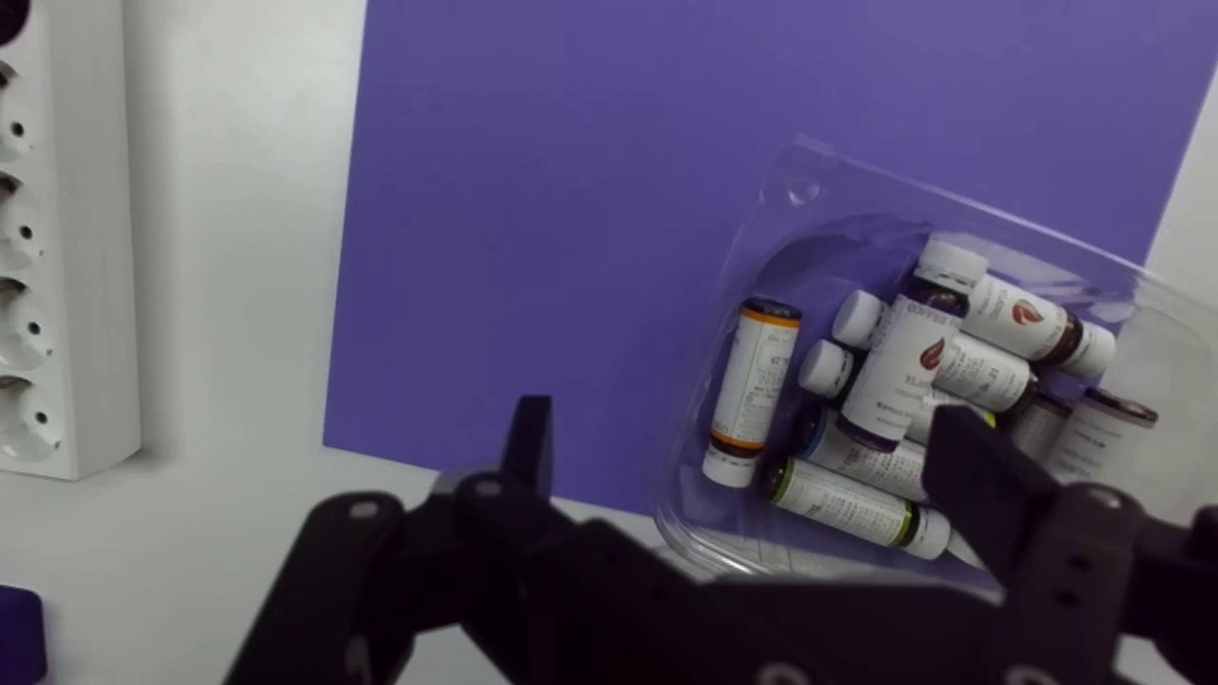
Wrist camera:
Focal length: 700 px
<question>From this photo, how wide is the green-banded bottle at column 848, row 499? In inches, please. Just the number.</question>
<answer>0.8</answer>
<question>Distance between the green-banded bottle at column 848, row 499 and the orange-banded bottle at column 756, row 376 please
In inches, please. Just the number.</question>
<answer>2.6</answer>
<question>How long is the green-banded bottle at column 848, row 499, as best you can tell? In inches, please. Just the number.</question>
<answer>3.1</answer>
